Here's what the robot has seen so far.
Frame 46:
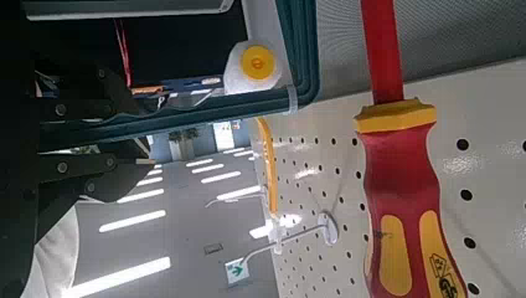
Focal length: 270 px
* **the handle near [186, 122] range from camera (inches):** 5
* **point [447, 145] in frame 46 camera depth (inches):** 6
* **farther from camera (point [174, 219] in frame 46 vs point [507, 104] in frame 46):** point [174, 219] in frame 46
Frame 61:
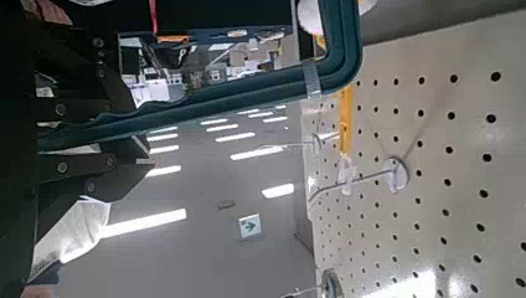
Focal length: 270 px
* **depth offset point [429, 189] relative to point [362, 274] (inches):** -5
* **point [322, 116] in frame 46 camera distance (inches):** 10
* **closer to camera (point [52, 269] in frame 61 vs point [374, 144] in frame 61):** point [374, 144] in frame 61
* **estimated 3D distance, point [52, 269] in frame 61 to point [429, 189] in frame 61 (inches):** 34
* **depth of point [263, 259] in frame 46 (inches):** 114
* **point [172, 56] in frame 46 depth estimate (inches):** 56
